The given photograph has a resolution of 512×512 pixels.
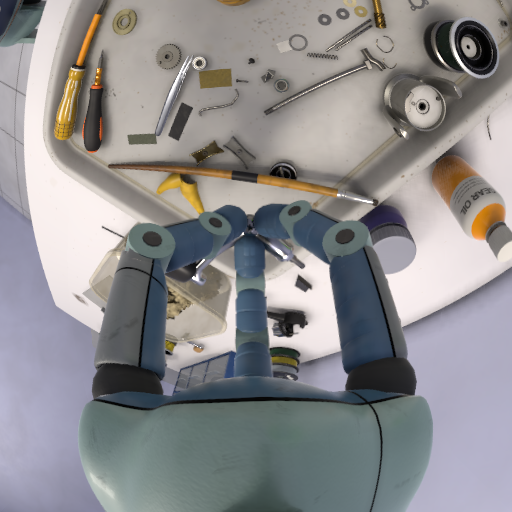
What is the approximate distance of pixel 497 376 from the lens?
0.597 feet

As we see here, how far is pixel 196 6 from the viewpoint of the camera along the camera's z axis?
11.1cm

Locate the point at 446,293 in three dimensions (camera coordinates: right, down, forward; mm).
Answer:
(305, 60, 296)

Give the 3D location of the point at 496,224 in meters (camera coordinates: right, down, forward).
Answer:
(0.172, -0.022, 0.109)

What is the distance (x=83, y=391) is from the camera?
1.28 meters

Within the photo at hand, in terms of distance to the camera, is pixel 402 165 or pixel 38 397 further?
pixel 38 397

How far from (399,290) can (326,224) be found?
0.964ft

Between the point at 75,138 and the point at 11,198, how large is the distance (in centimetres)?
246.5

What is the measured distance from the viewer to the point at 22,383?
0.98 m

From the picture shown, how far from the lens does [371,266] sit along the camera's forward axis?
67 millimetres

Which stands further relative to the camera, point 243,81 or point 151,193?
point 151,193

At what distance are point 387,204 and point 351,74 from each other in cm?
13.4

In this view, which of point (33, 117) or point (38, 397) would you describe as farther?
point (38, 397)

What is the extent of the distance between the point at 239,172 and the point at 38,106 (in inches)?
11.58

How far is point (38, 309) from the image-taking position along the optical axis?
1341 millimetres

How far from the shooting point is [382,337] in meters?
0.05

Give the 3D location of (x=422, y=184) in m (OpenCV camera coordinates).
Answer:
(0.167, -0.072, 0.193)

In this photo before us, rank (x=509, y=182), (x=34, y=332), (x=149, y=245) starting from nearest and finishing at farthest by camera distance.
(x=149, y=245), (x=509, y=182), (x=34, y=332)

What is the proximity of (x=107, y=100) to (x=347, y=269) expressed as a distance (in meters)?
0.26

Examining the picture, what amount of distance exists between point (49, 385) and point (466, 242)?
2248 mm

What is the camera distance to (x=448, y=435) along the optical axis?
195mm

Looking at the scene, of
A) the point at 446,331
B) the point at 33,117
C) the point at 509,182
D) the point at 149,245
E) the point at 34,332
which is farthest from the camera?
the point at 34,332

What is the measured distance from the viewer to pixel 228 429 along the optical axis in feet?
0.07
